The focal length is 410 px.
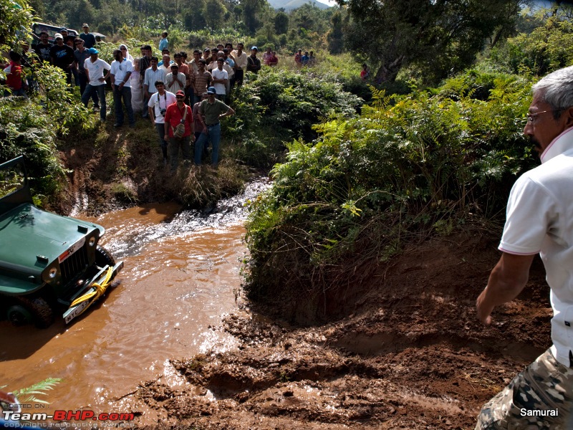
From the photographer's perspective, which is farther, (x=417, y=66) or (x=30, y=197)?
(x=417, y=66)

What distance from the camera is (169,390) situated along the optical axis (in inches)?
165

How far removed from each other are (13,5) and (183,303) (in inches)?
231

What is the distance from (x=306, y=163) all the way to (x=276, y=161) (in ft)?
18.6

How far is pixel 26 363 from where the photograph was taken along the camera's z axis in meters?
4.69

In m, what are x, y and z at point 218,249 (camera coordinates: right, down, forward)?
(-1.30, 0.67, 7.81)

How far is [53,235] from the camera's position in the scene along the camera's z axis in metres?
5.40

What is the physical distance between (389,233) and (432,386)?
2.00 m

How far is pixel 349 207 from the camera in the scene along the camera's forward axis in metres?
5.02

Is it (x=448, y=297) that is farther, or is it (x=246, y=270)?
(x=246, y=270)

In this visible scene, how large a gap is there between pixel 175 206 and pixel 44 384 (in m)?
7.18

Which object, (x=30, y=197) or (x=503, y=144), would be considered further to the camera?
(x=30, y=197)

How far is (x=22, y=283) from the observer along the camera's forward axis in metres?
4.80

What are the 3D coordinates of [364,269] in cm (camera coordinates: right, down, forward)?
(97, 67, 504)

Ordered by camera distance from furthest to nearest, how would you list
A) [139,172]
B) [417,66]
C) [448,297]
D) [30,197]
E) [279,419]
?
[417,66] > [139,172] > [30,197] > [448,297] > [279,419]

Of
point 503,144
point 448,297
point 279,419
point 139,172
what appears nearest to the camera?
point 279,419

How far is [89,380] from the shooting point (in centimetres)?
441

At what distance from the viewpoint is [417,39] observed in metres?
15.9

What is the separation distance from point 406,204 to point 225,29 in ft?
159

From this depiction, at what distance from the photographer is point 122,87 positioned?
10734mm

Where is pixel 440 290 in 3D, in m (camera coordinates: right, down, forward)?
(1.61, 0.79, 4.25)

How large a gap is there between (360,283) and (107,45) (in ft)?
45.2

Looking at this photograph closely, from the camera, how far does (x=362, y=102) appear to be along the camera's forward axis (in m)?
14.2
